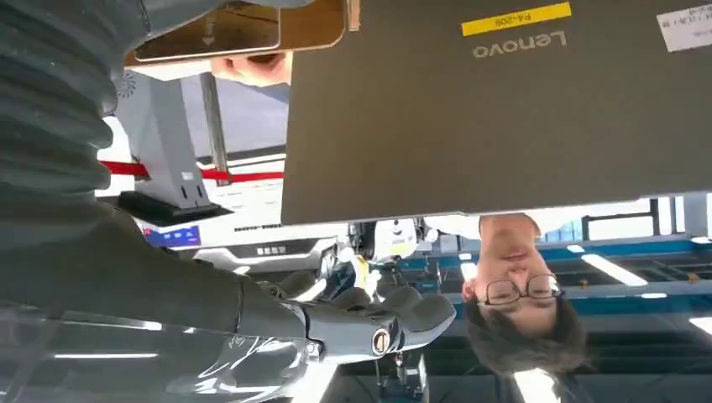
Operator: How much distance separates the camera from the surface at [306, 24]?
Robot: ~175 mm
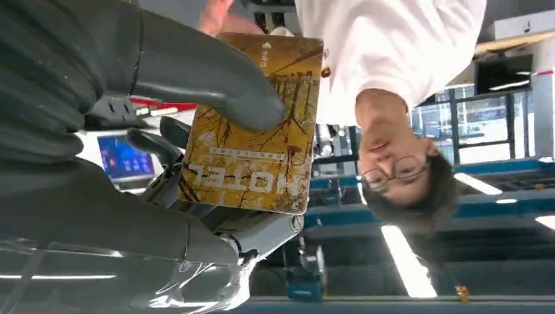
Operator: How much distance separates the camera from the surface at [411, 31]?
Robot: ~613 mm
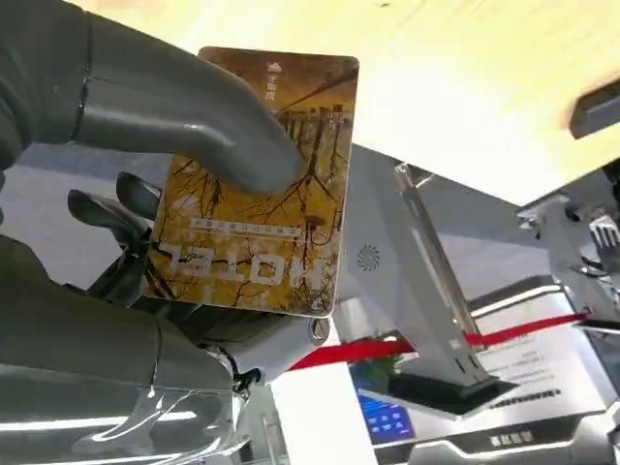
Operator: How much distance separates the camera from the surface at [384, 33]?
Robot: ~210 mm
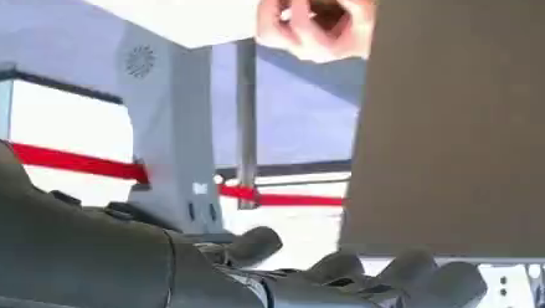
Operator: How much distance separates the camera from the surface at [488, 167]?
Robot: ~219 mm
